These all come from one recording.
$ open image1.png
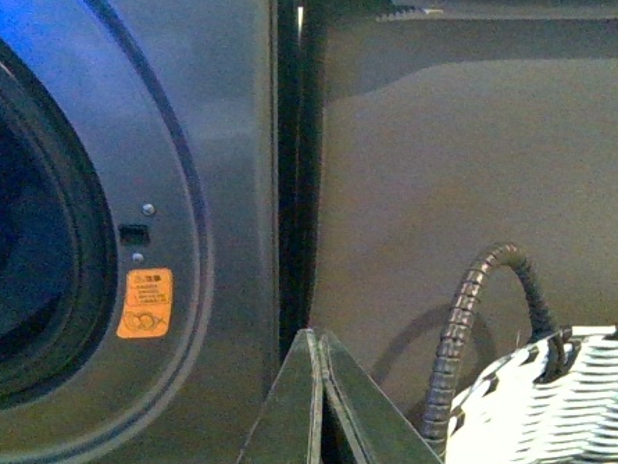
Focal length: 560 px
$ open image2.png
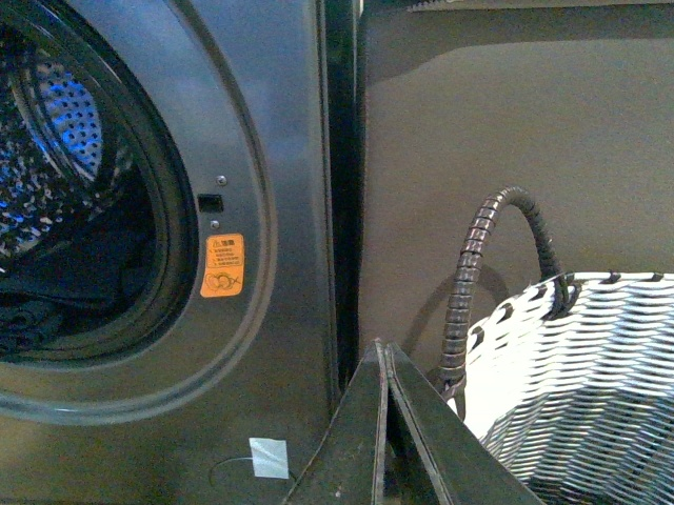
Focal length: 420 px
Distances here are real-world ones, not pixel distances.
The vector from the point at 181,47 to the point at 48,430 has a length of 46.7 cm.
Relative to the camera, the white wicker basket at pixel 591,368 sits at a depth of 35.8 cm.
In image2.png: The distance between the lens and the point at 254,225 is 33.6 cm.
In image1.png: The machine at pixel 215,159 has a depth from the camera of 32.1 cm.
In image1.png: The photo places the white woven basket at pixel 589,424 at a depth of 40.8 cm.
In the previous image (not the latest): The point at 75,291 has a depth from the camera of 38.2 cm.
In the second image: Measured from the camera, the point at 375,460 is 6.4 cm away.
